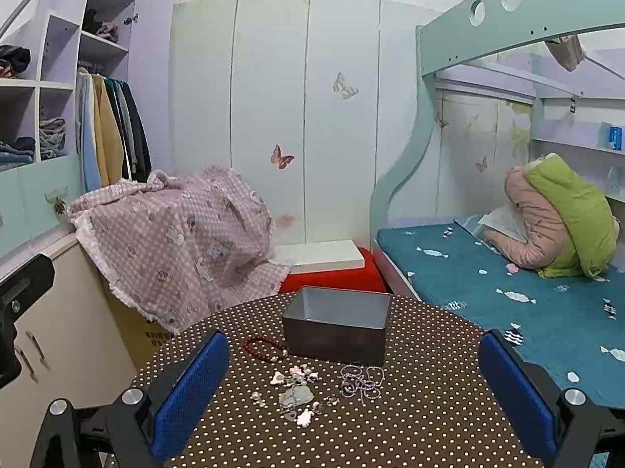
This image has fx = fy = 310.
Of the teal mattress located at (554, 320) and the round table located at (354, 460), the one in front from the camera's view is the round table.
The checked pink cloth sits 33.6 inches from the camera.
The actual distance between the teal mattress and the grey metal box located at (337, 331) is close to 35.5 inches.
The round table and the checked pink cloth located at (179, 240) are 33.0 inches apart.
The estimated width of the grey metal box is 5.5 inches.
